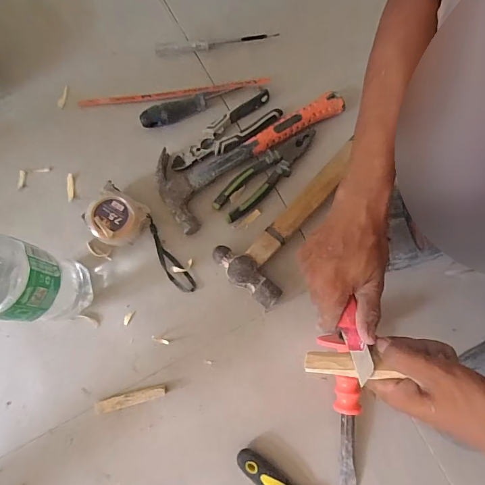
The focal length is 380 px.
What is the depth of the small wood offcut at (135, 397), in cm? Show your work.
Edges: (95, 408), (167, 389)
True size across the line of sight ≈ 9.7 cm
Size in the image = √((167 − 95)² + (408 − 389)²) = 74 px
Depth = focal length × true size ÷ size in the image = 380 × 9.7 ÷ 74 = 49.8 cm
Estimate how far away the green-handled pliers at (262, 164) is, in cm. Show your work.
Edges: (227, 216), (315, 134)
True size across the line of sight ≈ 18.2 cm
Size in the image = √((315 − 227)² + (216 − 134)²) = 120 px
Depth = focal length × true size ÷ size in the image = 380 × 18.2 ÷ 120 = 57.6 cm
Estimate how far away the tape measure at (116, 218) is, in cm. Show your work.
Edges: (92, 202), (139, 235)
True size across the line of sight ≈ 8.2 cm
Size in the image = √((139 − 92)² + (235 − 202)²) = 57 px
Depth = focal length × true size ÷ size in the image = 380 × 8.2 ÷ 57 = 54.7 cm
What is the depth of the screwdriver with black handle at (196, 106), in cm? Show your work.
Edges: (140, 113), (241, 88)
True size across the line of sight ≈ 16.3 cm
Size in the image = √((241 − 140)² + (113 − 88)²) = 104 px
Depth = focal length × true size ÷ size in the image = 380 × 16.3 ÷ 104 = 59.6 cm
